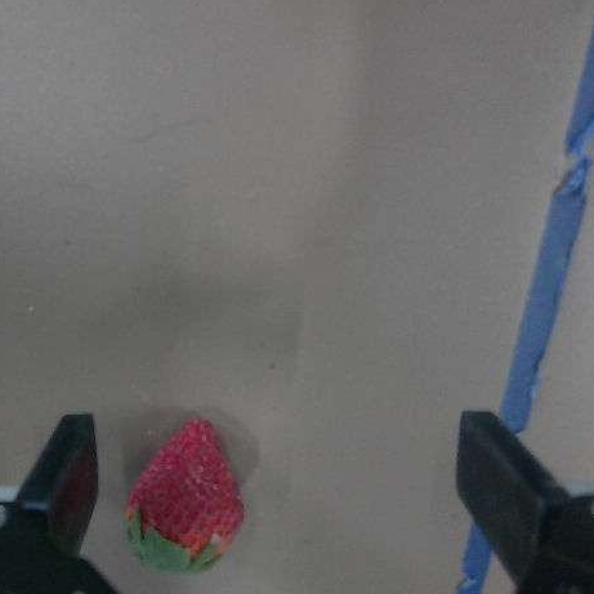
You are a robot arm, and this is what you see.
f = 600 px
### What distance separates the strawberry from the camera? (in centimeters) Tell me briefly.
Roughly 15.4cm.

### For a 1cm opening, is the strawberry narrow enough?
no

